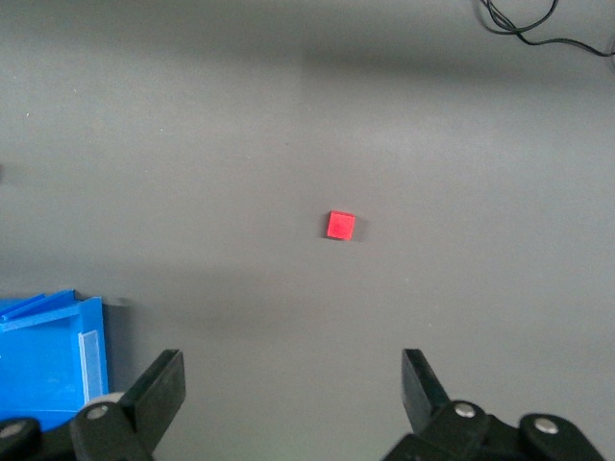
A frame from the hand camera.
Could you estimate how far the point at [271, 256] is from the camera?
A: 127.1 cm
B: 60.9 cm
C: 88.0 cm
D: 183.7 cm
B

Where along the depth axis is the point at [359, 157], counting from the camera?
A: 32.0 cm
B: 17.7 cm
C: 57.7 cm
C

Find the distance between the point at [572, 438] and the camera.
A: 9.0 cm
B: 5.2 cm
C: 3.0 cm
A

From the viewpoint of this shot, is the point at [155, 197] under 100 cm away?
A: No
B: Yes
B

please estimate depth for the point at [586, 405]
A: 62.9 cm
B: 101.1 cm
A

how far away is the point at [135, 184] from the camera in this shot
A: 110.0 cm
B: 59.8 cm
B

